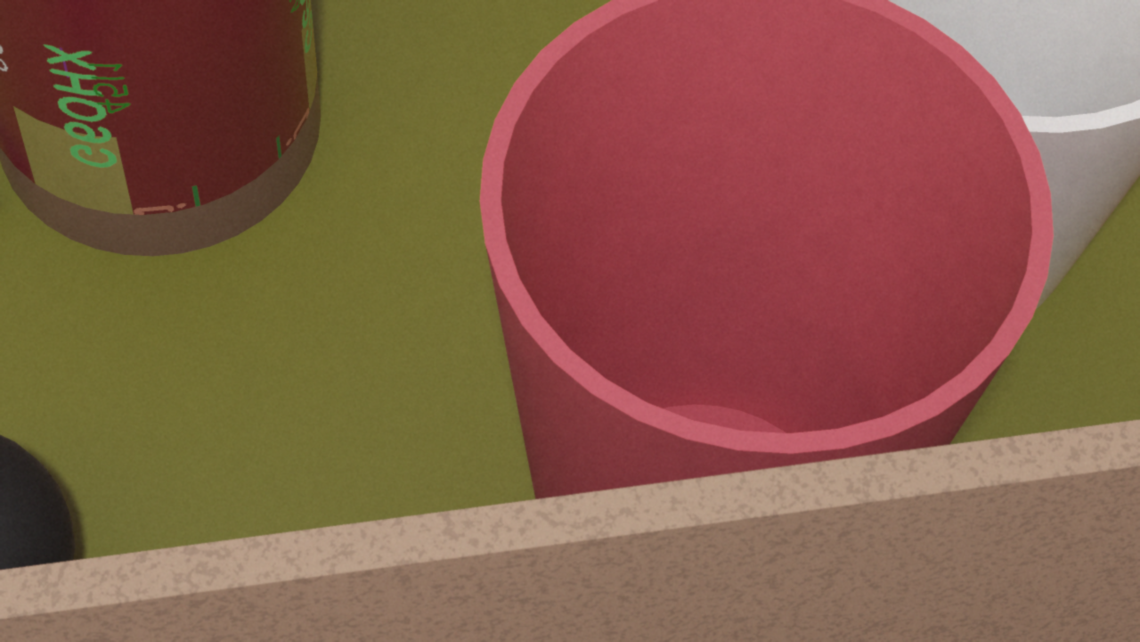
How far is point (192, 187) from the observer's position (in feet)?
1.472

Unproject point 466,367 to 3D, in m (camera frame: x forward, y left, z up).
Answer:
(0.456, 0.020, -0.009)

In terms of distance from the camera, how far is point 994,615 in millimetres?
290

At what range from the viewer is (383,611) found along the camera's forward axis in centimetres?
25.9

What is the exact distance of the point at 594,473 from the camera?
35.1 centimetres

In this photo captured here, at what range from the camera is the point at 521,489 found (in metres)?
0.443

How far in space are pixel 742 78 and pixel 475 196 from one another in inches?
4.32

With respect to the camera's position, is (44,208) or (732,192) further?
(44,208)

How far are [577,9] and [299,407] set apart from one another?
10.9 cm

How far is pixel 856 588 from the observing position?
0.903 feet

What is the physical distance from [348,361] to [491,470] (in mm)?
36

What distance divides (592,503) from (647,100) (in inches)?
5.26

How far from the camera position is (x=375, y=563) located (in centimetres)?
24.9

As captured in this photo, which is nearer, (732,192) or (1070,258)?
(732,192)

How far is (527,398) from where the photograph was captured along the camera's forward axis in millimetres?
357

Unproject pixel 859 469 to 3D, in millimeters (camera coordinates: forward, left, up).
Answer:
(257, -31, -16)

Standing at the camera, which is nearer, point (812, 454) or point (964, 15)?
point (812, 454)
